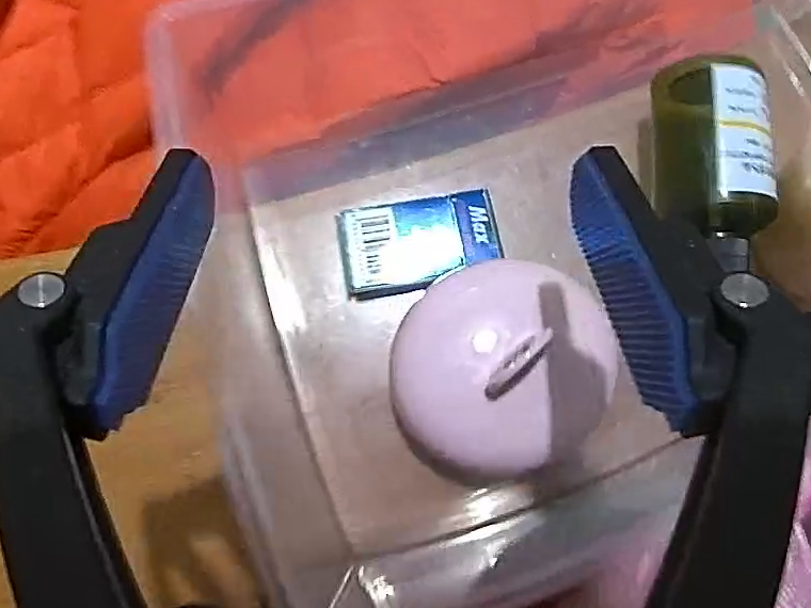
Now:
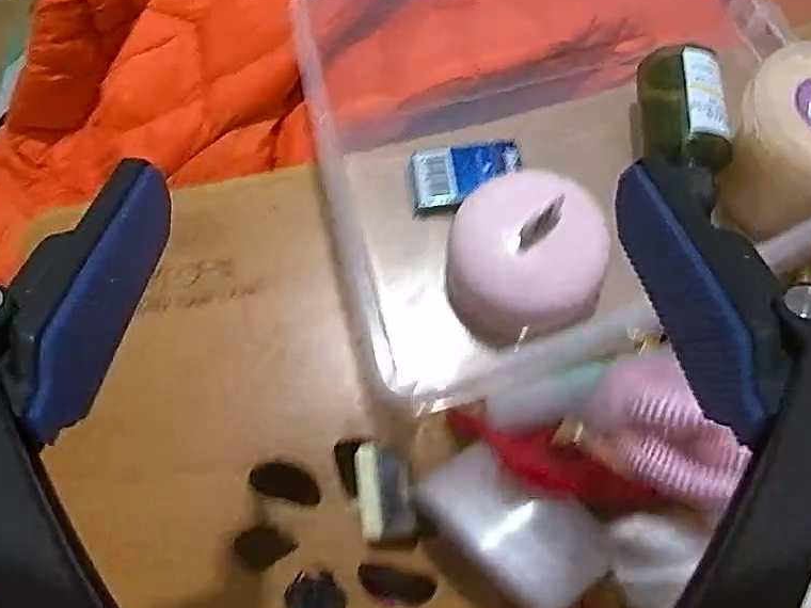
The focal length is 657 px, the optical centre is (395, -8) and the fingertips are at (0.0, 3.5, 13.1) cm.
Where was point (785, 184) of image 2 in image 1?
out of view
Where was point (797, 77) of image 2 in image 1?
out of view
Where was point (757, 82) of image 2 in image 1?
out of view
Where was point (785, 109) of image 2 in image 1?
out of view
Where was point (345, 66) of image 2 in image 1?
[245, 83]
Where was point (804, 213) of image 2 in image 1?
out of view
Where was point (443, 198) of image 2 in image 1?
[385, 277]
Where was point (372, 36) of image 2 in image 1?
[287, 33]
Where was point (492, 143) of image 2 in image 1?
[454, 193]
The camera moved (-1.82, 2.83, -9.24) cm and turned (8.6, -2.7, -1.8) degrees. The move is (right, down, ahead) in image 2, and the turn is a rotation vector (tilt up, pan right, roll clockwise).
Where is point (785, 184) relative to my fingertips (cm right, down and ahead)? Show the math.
Same point in image 1: out of view, so can't triangulate
Depth by eye ≈ 21.1 cm
Right of the camera ≈ 14.9 cm
Down from the camera ≈ 7.3 cm
From the fingertips = (right, down, depth) - fingertips = (14.9, 7.3, 21.1) - (0.0, 3.5, 13.1) = (14.9, 3.8, 8.0) cm
Is that point where the fingertips would close? no
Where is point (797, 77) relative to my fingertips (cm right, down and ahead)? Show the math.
Same point in image 1: out of view, so can't triangulate
Depth by eye ≈ 23.2 cm
Right of the camera ≈ 16.5 cm
Down from the camera ≈ 3.5 cm
From the fingertips = (right, down, depth) - fingertips = (16.5, 3.5, 23.2) - (0.0, 3.5, 13.1) = (16.5, 0.0, 10.1) cm
Is that point where the fingertips would close? no
